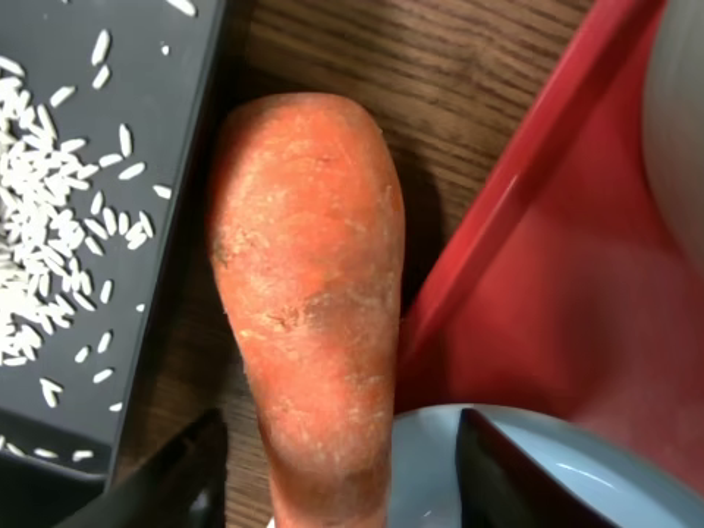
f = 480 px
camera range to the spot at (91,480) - 15 cm
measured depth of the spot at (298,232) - 8 cm
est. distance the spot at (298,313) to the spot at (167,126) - 6 cm
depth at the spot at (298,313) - 8 cm
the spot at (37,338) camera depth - 13 cm
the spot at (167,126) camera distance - 11 cm
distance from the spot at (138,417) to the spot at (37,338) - 4 cm
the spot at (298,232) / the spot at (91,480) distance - 13 cm
